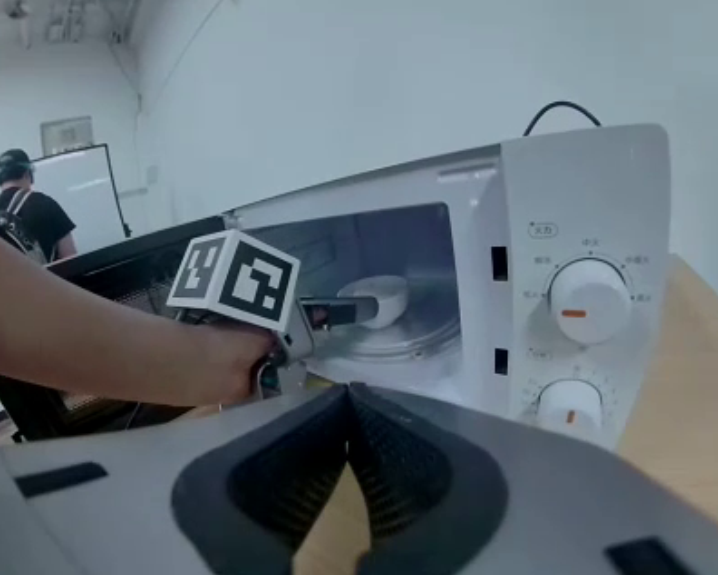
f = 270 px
- What distance is the point at (245, 49) from the camera at?
- 81.3 cm
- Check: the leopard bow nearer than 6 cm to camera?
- I can't spot any leopard bow.
- Point to a bowl.
- (394, 302)
